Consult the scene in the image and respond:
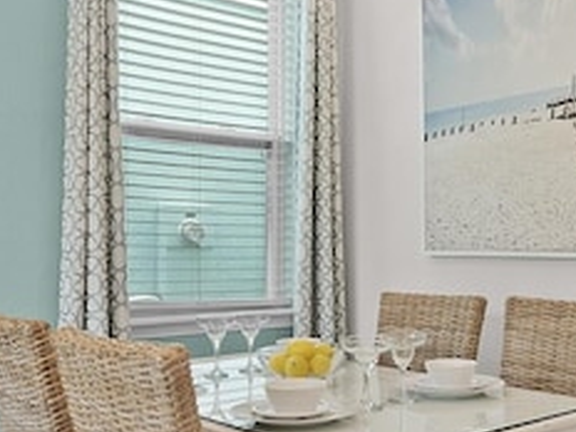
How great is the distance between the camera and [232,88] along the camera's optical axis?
3607 mm

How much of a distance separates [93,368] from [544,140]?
182cm

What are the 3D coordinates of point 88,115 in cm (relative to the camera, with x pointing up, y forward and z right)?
(33, 307, -65)

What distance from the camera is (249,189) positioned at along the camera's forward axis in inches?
143

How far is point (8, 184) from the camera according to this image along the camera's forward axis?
311cm

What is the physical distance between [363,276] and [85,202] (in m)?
1.20

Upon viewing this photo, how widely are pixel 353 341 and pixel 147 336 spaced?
1472 millimetres

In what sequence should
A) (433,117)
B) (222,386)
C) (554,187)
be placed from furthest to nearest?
(433,117) > (554,187) > (222,386)

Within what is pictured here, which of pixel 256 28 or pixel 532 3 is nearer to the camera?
pixel 532 3

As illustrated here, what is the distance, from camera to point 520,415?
5.83ft

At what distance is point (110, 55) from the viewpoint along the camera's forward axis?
3.14 meters

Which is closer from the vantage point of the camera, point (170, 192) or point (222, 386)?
point (222, 386)

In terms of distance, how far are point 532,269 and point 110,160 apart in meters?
1.51

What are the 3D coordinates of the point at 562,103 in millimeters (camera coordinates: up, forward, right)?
(383, 2762, 919)

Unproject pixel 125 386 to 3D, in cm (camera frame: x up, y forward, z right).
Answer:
(-29, 150, -26)

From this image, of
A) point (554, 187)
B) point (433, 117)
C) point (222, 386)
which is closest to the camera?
point (222, 386)

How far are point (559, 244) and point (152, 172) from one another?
1568 millimetres

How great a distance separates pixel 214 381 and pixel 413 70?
1702 mm

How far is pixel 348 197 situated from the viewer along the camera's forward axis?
12.3 feet

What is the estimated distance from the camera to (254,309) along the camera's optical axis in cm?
358

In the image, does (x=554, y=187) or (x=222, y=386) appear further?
(x=554, y=187)

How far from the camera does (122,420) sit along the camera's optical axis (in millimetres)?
1523

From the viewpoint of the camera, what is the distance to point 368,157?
144 inches
